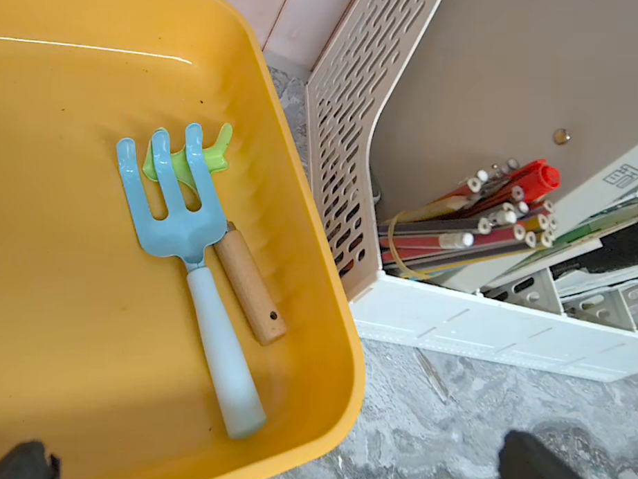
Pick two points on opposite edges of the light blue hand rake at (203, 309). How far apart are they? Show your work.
True span: about 20.3 cm
Endpoints: (155, 132), (238, 438)
Span in pixels = sqrt((238 - 155)^2 + (438 - 132)^2) = 317 px
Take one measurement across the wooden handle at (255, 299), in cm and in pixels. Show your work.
True span: about 7.7 cm
Endpoints: (225, 235), (274, 340)
Span in pixels = sqrt((274 - 225)^2 + (340 - 235)^2) = 116 px
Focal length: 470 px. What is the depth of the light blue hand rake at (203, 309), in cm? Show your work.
Depth = focal length * true span / span in pixels = 470 * 20.3 / 317 = 30.1 cm
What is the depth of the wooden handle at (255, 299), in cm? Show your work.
Depth = focal length * true span / span in pixels = 470 * 7.7 / 116 = 31.2 cm
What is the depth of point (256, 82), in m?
0.380
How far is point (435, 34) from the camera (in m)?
0.323
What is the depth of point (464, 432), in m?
0.356
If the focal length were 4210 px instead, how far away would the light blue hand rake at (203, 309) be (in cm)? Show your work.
Depth = focal length * true span / span in pixels = 4210 * 20.3 / 317 = 269.6 cm
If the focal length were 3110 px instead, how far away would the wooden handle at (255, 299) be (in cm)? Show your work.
Depth = focal length * true span / span in pixels = 3110 * 7.7 / 116 = 206.4 cm
